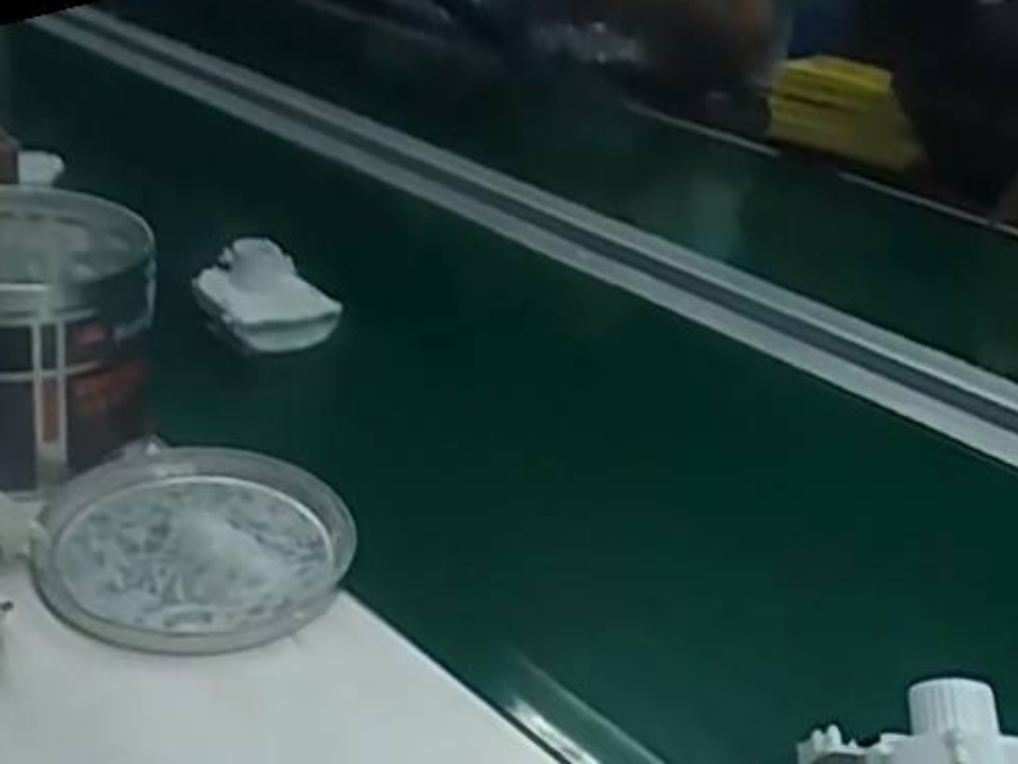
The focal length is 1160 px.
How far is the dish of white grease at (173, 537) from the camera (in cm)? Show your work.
Edge pixels: (32, 545), (357, 545)
True size: about 14.1 cm
Apparent size = 357 - 32 = 325 px
Depth = focal length * true size / apparent size = 1160 * 14.1 / 325 = 50.3 cm
